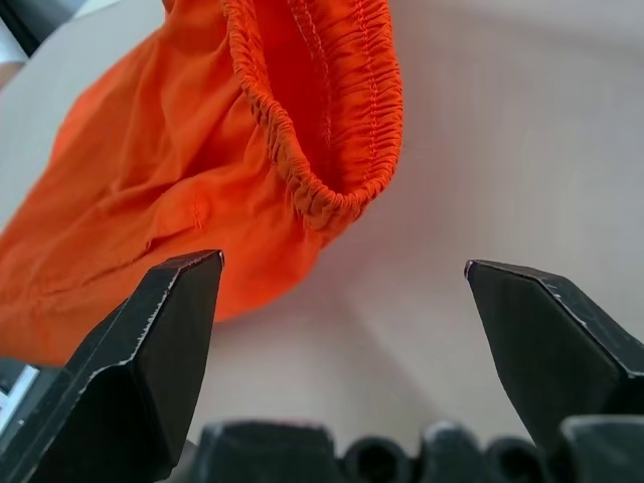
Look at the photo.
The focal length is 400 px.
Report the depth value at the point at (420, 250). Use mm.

about 150mm

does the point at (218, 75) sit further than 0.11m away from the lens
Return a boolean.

true

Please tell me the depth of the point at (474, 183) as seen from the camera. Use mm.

about 154mm

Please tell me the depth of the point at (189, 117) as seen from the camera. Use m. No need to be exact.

about 0.23m

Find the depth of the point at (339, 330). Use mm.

about 149mm

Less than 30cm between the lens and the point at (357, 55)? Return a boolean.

true

